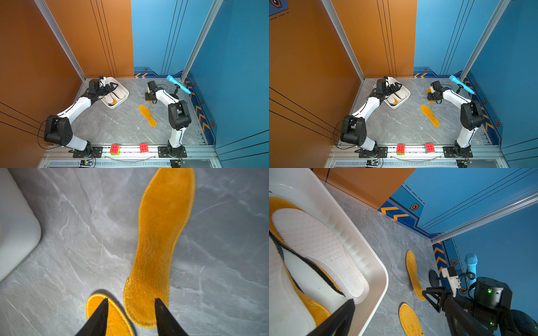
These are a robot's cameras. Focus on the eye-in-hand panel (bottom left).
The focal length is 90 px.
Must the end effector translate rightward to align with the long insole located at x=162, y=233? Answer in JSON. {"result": true}
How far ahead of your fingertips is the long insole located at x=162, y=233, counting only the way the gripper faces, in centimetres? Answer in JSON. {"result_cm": 8.4}
